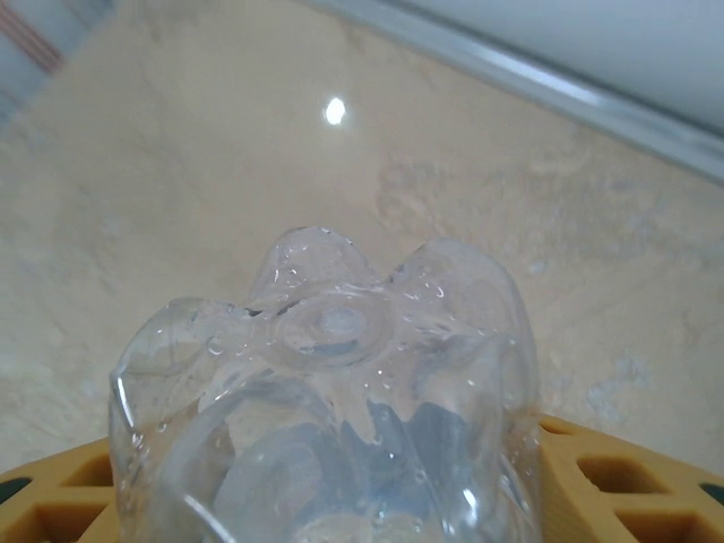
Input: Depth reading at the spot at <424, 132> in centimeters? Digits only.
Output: 46.2
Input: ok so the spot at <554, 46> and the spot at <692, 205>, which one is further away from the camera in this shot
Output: spot at <554, 46>
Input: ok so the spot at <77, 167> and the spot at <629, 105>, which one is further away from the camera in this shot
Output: spot at <77, 167>
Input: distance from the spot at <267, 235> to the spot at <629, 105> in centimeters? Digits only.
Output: 39.2
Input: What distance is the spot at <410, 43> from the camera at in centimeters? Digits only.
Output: 49.9
